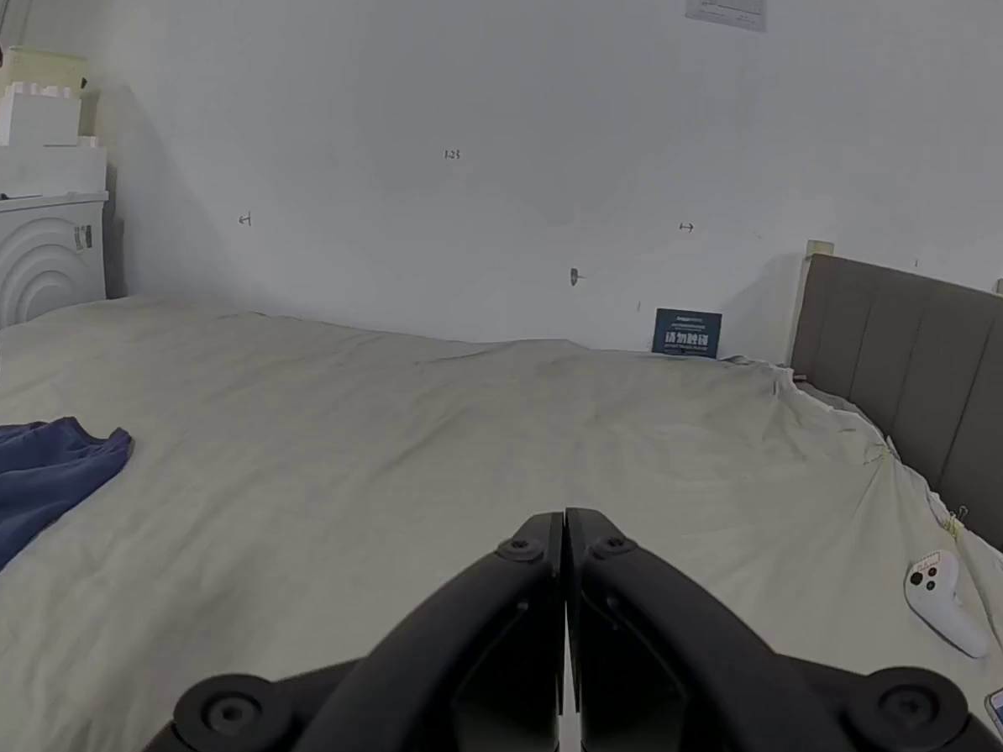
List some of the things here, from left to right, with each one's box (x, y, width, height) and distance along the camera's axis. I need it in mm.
dark blue sign: [651, 309, 71, 50], 1238 mm
white game controller: [904, 550, 87, 108], 335 mm

